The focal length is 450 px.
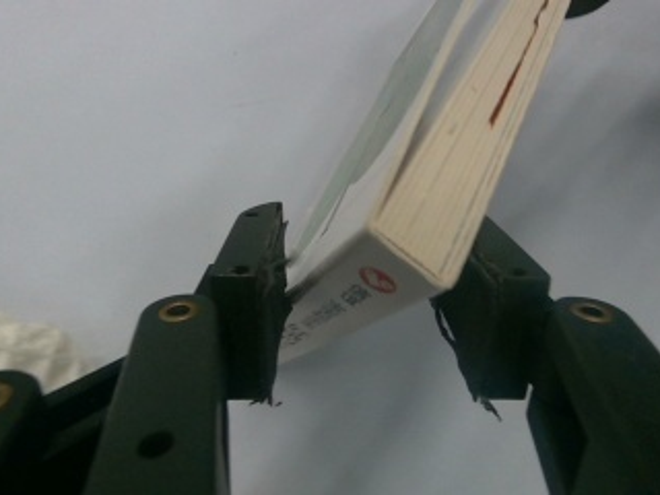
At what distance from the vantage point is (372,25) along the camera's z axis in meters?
0.298

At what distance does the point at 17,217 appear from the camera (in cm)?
20.5

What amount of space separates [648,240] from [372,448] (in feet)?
0.579

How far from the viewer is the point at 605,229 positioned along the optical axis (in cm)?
22.7

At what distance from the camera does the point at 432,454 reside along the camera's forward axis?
16.8cm

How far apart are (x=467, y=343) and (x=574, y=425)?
0.082 feet

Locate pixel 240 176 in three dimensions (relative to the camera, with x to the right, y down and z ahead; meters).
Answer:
(-0.045, -0.036, 0.226)

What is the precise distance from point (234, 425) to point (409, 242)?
0.418 ft

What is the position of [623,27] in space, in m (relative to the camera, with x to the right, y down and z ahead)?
(0.212, -0.158, 0.319)

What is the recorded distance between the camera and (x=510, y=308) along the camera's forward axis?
7.8cm

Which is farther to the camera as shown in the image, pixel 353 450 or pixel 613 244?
pixel 613 244

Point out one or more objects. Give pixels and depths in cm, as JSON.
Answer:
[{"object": "book", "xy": [432, 194], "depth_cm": 7.7}]

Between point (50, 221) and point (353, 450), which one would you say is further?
point (50, 221)

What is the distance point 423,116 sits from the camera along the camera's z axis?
0.088m

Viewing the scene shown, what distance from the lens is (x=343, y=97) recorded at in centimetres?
26.0

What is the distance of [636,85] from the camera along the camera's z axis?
0.288 m

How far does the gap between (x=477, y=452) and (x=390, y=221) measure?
13.6cm

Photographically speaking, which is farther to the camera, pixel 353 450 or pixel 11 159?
pixel 11 159
